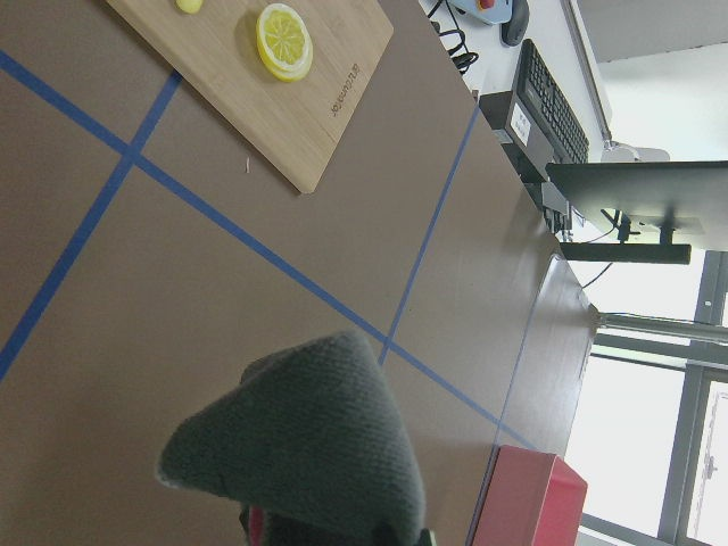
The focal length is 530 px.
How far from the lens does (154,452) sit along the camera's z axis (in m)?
0.449

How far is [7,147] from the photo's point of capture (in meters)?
0.351

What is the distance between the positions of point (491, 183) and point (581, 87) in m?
0.769

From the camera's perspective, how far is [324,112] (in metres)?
0.549

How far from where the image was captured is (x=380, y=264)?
2.181 ft

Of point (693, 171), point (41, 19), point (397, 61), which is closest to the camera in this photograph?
point (41, 19)

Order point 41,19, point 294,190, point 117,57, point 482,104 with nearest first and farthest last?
point 41,19, point 117,57, point 294,190, point 482,104

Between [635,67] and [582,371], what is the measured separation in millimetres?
1491

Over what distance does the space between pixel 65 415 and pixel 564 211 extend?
3.681 ft

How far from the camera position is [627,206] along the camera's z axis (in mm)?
1009

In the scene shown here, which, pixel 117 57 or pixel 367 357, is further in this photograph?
pixel 117 57

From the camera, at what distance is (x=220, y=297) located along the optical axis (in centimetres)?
48.8

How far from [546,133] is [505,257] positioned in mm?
441

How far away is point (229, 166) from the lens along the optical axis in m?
0.484

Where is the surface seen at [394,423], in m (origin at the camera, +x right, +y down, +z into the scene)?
(0.008, 0.040, 0.144)

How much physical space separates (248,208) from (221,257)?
5.5 cm

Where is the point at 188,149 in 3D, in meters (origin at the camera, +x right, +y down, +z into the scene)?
(-0.150, -0.108, 0.451)

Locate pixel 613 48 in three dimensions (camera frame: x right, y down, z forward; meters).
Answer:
(1.017, -0.931, 2.155)

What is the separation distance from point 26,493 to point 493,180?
0.742m

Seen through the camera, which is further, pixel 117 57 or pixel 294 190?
pixel 294 190

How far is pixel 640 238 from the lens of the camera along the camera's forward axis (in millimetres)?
1161

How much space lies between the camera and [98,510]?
41.7 cm

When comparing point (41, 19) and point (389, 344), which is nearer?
point (41, 19)
